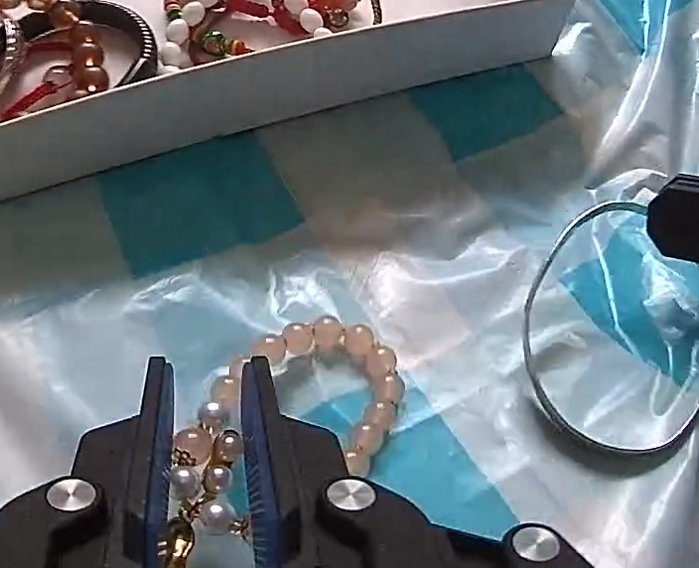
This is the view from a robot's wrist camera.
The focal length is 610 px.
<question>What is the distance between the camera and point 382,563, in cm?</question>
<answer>I'd say 7.2 cm.</answer>
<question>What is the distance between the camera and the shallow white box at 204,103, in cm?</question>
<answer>I'd say 17.4 cm.</answer>
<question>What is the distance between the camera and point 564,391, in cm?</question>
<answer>I'd say 15.5 cm.</answer>
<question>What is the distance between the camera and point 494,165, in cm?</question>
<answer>I'd say 20.4 cm.</answer>
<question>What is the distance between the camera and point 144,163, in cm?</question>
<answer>I'd say 18.5 cm.</answer>
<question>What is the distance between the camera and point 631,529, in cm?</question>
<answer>I'd say 12.8 cm.</answer>
